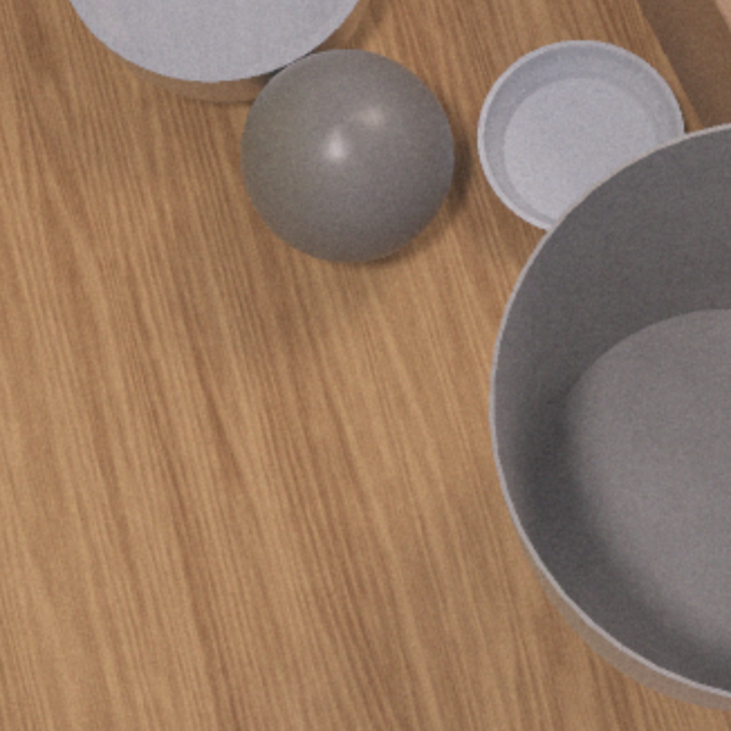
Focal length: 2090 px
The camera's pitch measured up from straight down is 14°.
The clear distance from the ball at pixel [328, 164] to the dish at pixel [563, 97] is 10 millimeters.
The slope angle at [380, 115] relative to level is 23°.
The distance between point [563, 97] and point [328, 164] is 94 millimeters.
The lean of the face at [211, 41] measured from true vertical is 90°.
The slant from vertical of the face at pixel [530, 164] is 90°.
